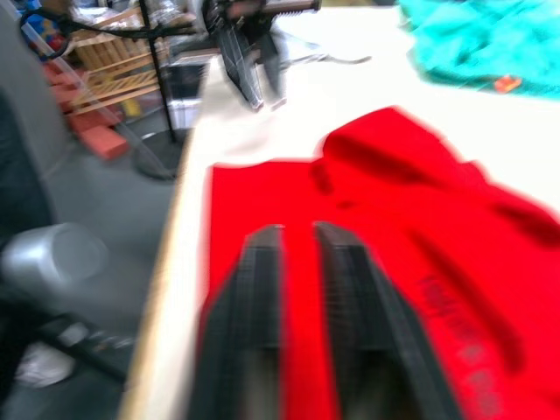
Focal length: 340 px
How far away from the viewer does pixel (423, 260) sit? Seen from the camera, pixel (423, 260) lies at a depth of 184 millimeters.
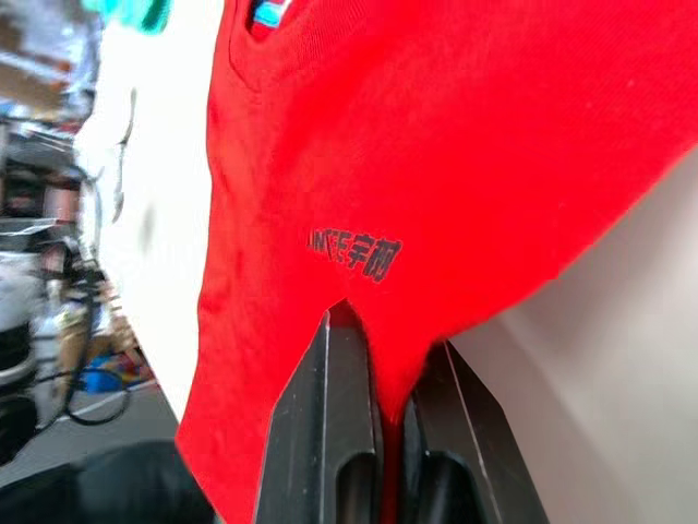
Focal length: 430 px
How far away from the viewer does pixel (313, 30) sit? Seen from the camera, pixel (313, 30) lies at a depth of 127 millimeters.
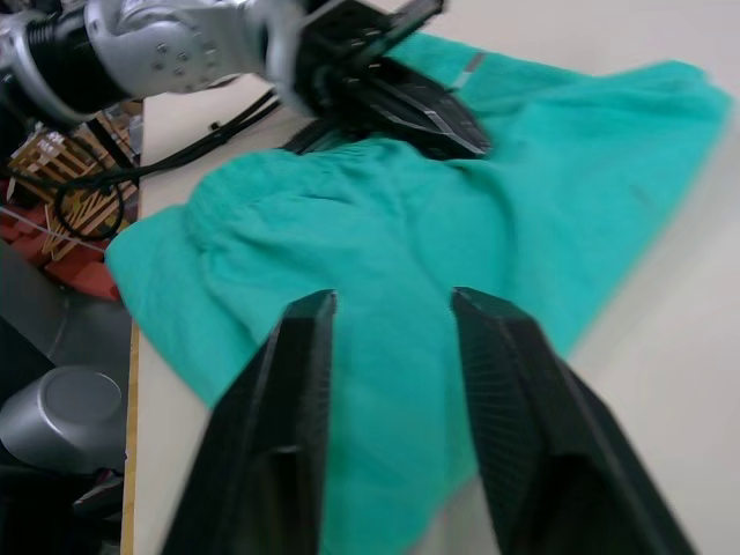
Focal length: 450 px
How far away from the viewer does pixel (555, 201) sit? Seen from the camera, pixel (555, 201) lies at a depth of 156 millimeters.
